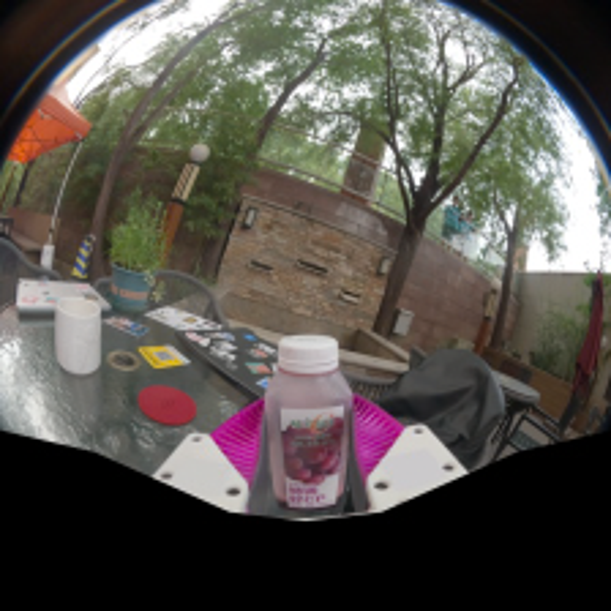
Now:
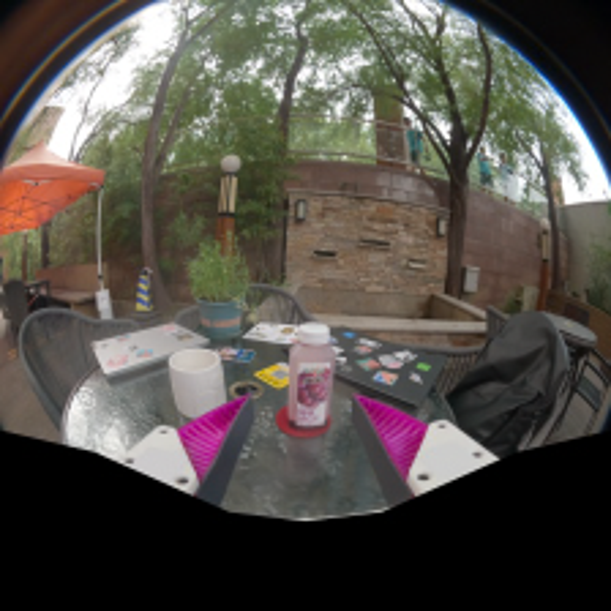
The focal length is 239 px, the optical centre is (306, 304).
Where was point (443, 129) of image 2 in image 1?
[416, 175]
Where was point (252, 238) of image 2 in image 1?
[195, 232]
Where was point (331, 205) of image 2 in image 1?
[280, 220]
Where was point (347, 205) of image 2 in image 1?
[296, 224]
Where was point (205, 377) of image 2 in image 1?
[80, 325]
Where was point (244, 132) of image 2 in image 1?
[224, 126]
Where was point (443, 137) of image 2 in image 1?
[413, 183]
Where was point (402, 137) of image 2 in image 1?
[373, 174]
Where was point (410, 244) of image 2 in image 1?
[348, 275]
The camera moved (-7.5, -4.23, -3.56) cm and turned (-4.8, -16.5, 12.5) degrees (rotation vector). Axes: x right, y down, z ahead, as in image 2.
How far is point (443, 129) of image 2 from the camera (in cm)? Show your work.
In image 1: (416, 175)
Lens distortion: too large to triangulate
Depth: about 234.1 cm
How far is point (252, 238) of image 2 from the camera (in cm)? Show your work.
In image 1: (195, 232)
Lens distortion: too large to triangulate
Depth: about 287.1 cm
